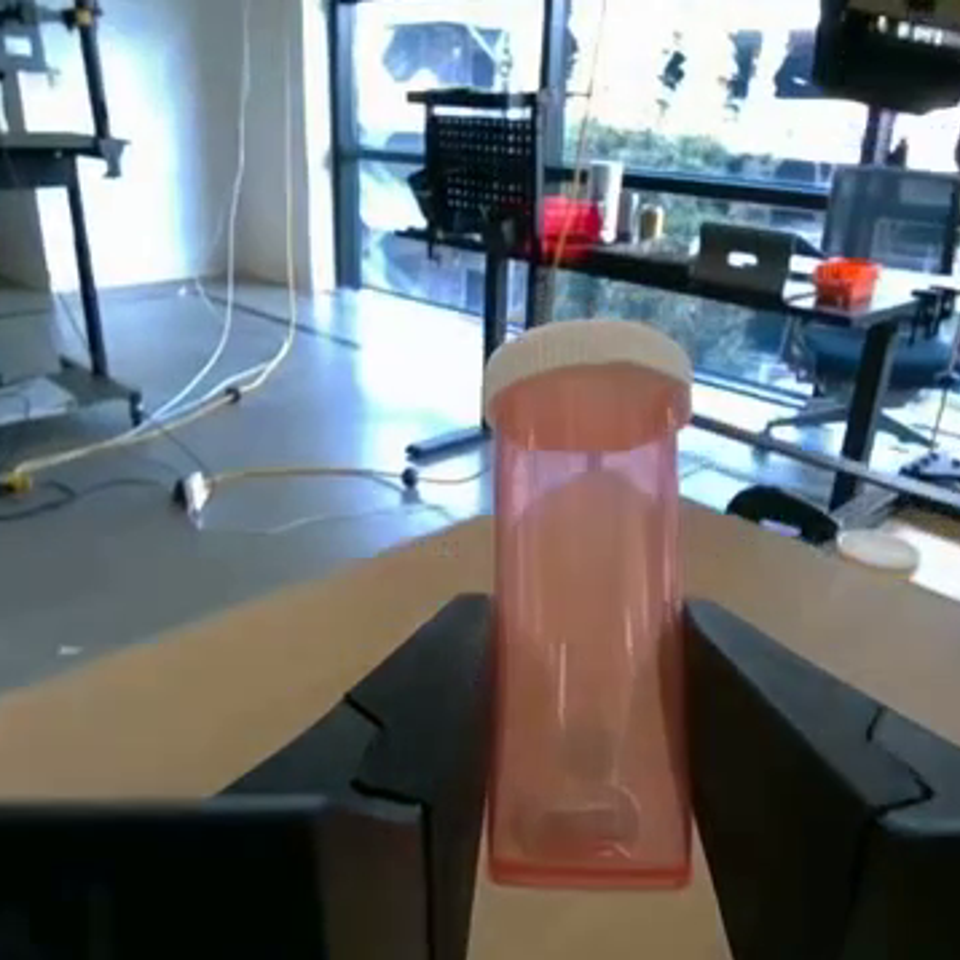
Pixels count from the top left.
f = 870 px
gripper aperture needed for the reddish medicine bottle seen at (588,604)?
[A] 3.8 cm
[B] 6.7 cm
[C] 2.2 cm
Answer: C
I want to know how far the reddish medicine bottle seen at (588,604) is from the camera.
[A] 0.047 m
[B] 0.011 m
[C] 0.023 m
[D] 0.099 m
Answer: D
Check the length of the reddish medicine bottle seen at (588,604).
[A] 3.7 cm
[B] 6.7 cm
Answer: B
